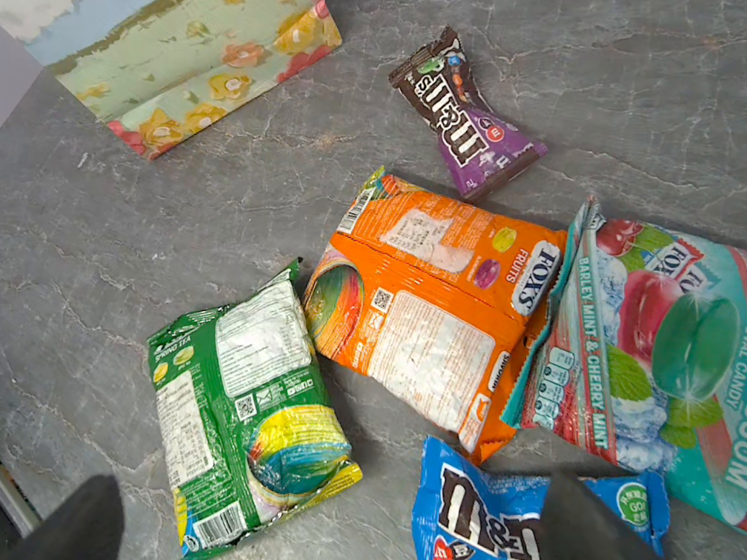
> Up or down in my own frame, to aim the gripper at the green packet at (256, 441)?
down
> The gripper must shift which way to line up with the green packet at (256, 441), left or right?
left
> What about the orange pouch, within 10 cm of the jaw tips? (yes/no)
no
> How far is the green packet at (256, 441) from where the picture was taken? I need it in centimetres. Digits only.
29.6
